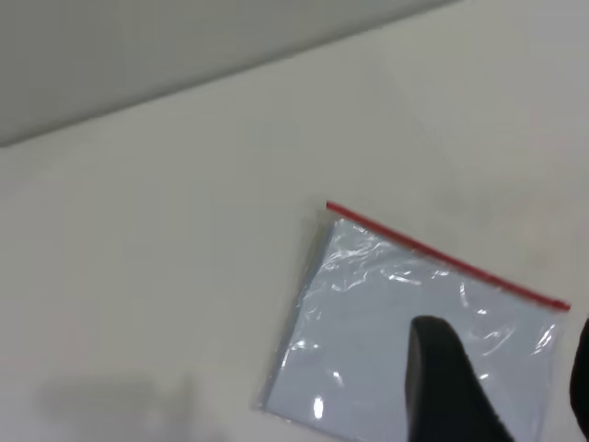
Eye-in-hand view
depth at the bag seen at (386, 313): 0.566 metres.
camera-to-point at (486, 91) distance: 0.679 metres.
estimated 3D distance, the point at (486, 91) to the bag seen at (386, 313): 0.305 metres.
